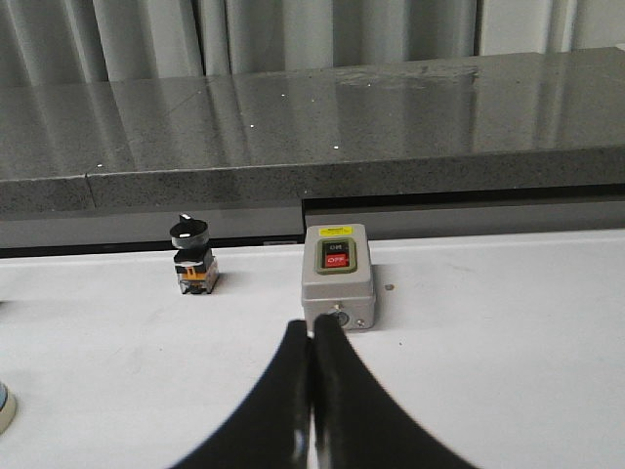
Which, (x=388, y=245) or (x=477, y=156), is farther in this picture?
(x=388, y=245)

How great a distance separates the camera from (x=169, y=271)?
50.7cm

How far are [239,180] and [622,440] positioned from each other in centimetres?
37.6

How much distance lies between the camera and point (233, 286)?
471 mm

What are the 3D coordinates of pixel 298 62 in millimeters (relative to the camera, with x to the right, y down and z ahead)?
(-25, -360, 1078)

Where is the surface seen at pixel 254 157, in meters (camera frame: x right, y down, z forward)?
(-0.059, -0.071, 0.518)

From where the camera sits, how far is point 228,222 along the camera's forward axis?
53.6 cm

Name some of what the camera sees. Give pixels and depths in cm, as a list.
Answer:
- grey box (339, 277): 38.1 cm

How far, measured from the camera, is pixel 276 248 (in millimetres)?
532

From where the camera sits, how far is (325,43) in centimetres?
103.0

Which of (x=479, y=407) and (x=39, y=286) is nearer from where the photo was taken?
(x=479, y=407)

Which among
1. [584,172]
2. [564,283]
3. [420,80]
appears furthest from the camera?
[420,80]

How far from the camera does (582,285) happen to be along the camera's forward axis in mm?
429

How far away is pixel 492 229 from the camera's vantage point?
522 millimetres

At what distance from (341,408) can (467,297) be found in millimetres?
377

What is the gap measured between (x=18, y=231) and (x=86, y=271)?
0.342 feet

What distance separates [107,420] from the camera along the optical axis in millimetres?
334

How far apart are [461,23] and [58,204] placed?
84.0cm
